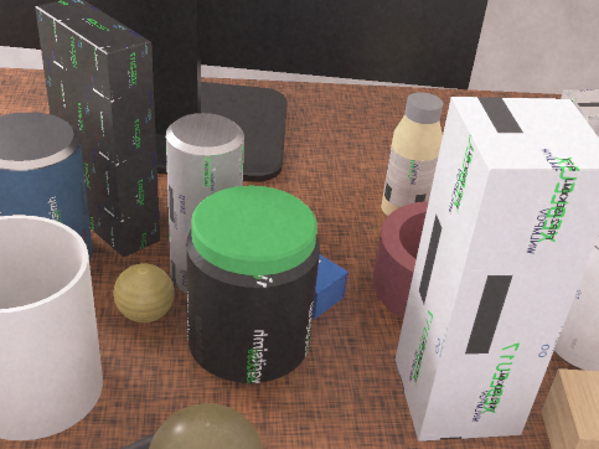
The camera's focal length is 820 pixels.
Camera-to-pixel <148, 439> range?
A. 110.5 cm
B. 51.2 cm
B
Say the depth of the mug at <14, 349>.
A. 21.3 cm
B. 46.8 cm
B
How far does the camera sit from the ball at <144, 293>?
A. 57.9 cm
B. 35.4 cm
A
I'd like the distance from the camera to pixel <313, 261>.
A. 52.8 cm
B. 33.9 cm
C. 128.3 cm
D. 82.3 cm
A
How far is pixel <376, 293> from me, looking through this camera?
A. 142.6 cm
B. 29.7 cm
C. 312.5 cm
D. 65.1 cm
D
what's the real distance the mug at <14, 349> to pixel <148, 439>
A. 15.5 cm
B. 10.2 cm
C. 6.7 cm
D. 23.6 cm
B
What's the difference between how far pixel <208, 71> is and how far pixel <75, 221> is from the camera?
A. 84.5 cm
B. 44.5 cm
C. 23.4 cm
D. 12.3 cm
B
